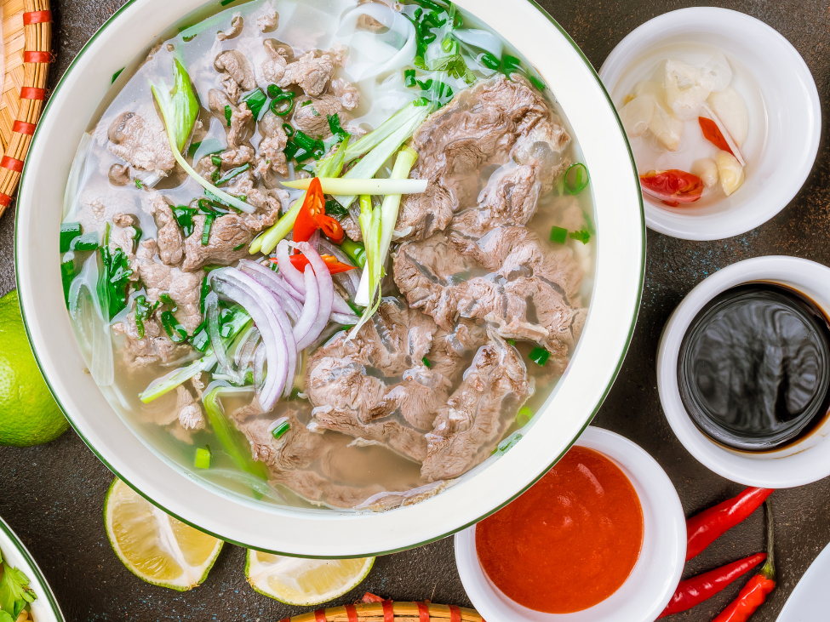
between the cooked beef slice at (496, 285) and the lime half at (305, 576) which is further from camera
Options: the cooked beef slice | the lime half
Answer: the lime half
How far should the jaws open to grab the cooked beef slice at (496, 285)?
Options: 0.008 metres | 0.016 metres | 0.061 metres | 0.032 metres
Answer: 0.032 metres
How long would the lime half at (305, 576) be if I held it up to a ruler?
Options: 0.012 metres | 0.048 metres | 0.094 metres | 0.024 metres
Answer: 0.048 metres
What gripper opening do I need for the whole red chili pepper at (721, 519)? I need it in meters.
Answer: 0.011 metres
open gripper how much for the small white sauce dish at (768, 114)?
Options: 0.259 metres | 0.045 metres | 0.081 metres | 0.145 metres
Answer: 0.081 metres
